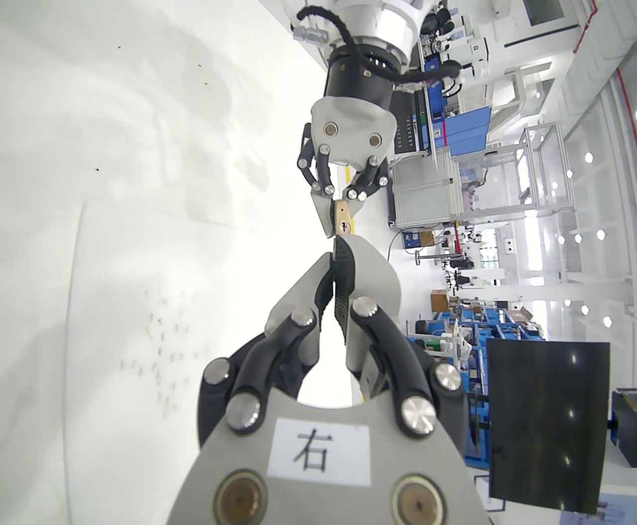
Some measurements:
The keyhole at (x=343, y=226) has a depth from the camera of 0.207 meters.
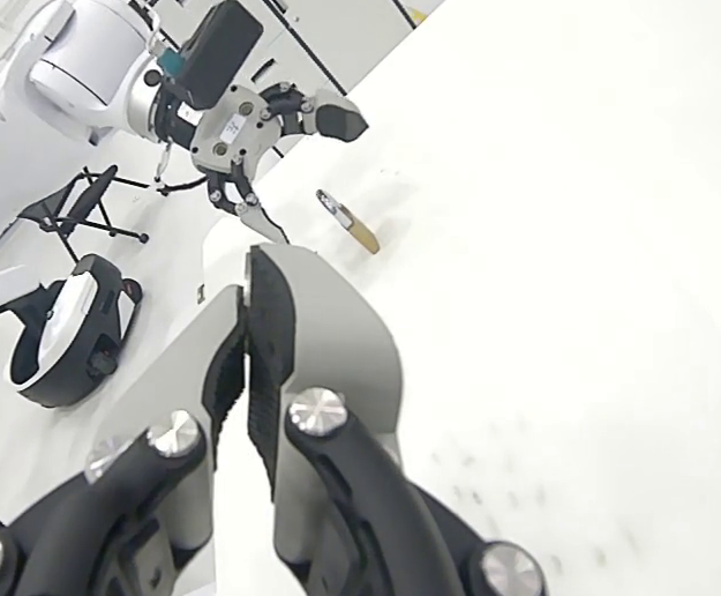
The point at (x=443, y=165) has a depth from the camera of 0.471 meters.
